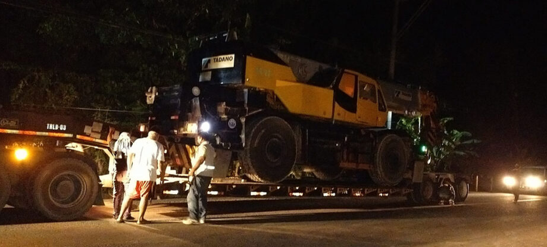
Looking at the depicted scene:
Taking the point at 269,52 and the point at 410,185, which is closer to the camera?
the point at 269,52

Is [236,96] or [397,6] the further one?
[397,6]

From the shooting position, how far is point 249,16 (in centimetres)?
1551

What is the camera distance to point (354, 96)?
1347 centimetres

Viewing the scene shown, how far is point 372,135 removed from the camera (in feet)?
46.9

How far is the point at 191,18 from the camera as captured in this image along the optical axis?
15.2 metres

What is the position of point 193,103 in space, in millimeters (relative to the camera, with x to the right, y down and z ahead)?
(-1581, -387, 10797)

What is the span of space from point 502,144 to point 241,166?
26.7 meters

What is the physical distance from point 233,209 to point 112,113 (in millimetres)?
4785

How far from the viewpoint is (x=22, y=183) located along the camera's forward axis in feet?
29.4

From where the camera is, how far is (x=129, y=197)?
30.2 feet

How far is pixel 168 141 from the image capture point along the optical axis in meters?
11.2

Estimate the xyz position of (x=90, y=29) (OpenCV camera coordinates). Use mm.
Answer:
(-4716, -2427, 14148)

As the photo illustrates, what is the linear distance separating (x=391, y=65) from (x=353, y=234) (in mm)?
10635

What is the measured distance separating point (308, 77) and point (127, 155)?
4.78 metres

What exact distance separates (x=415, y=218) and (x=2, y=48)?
38.3 ft

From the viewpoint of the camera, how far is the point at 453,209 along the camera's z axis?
15.0 m

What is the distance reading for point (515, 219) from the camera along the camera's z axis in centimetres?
1274

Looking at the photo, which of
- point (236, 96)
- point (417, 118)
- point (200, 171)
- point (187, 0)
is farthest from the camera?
point (417, 118)

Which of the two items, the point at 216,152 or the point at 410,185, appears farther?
the point at 410,185

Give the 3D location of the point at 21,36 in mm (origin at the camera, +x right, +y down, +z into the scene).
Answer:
(-6928, -2407, 15074)

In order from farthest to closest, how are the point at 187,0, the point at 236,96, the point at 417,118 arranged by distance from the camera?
1. the point at 417,118
2. the point at 187,0
3. the point at 236,96

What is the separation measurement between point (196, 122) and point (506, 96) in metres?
24.8
